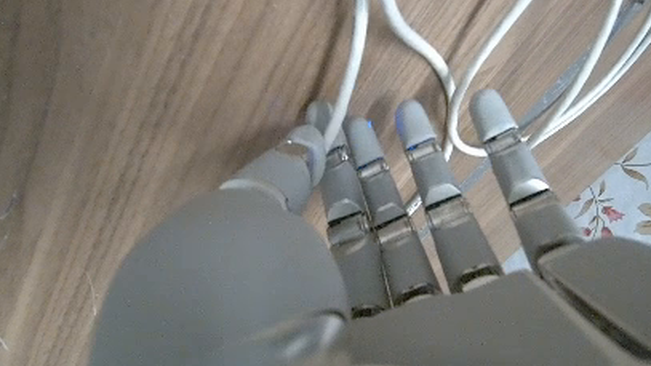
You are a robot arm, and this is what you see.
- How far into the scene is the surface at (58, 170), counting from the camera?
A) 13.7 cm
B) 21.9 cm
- A)
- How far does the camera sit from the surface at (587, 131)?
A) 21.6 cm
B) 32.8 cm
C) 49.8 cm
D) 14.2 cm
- B)
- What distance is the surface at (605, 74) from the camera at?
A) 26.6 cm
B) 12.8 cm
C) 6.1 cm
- A)
